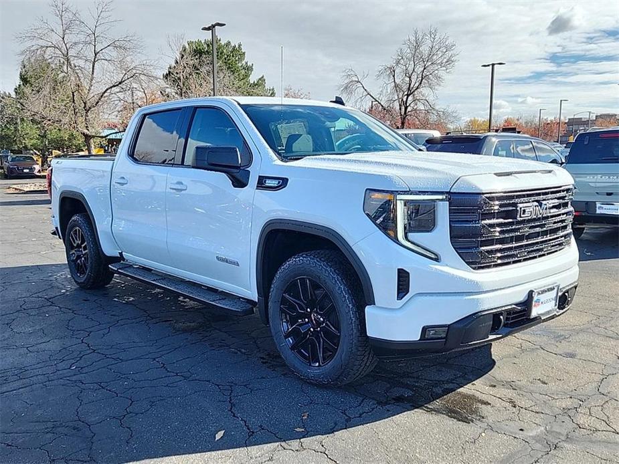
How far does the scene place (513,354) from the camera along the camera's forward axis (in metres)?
4.21

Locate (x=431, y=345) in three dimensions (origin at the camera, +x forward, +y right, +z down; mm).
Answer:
(3090, 732, 678)

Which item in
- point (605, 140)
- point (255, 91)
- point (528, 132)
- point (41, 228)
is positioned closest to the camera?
point (605, 140)

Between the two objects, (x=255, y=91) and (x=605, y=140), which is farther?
(x=255, y=91)

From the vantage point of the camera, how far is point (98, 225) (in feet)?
19.4

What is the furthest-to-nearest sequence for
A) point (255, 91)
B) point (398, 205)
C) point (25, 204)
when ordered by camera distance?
point (255, 91)
point (25, 204)
point (398, 205)

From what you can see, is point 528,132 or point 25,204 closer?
point 25,204

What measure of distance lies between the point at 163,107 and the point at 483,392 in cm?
391

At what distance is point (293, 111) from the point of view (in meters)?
4.55

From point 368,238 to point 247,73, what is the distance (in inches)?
1300

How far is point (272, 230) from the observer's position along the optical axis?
12.4 ft

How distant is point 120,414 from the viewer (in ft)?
10.9

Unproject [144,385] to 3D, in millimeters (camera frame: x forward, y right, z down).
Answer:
(3756, -1195, 1115)

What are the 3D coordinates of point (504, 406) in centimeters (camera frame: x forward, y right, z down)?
(337, 127, 114)

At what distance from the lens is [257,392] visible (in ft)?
11.8

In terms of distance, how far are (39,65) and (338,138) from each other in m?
22.2

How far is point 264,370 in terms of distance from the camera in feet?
13.1

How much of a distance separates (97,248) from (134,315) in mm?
1156

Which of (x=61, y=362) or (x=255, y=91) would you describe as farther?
(x=255, y=91)

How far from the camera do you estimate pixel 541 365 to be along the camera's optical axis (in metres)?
4.01

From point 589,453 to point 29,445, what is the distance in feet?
10.4

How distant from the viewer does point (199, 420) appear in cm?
323

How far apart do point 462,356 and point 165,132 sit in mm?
3425
